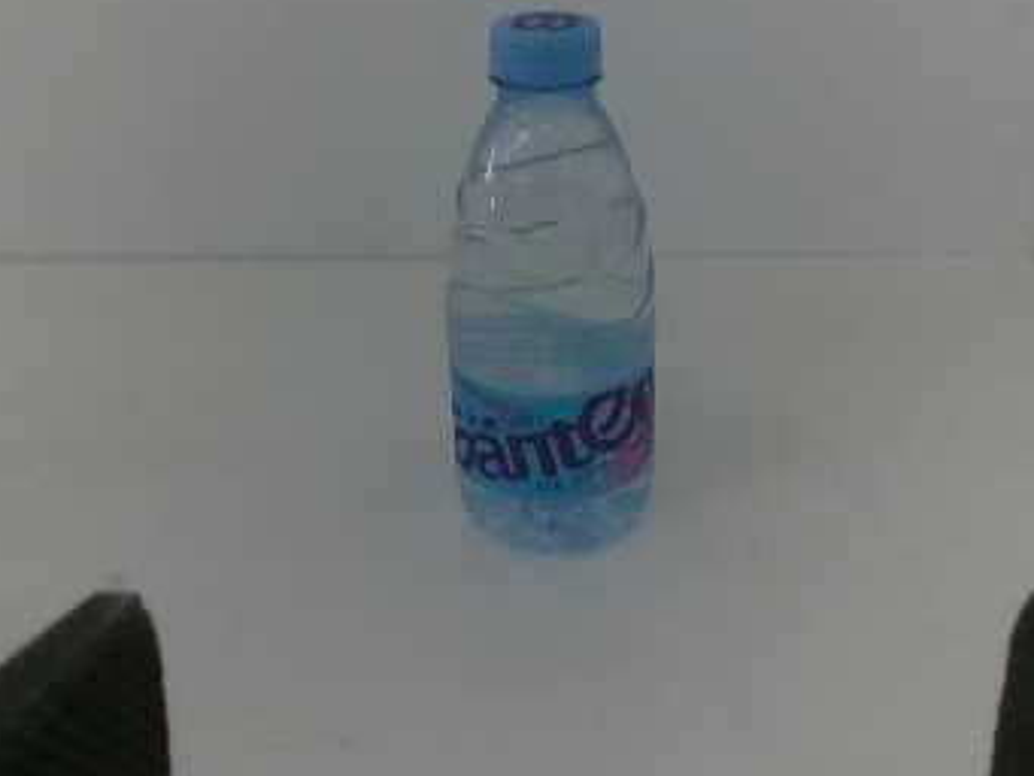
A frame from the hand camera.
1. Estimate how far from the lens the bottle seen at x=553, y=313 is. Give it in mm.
405
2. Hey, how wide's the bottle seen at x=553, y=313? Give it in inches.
2.5
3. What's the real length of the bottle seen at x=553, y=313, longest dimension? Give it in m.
0.166
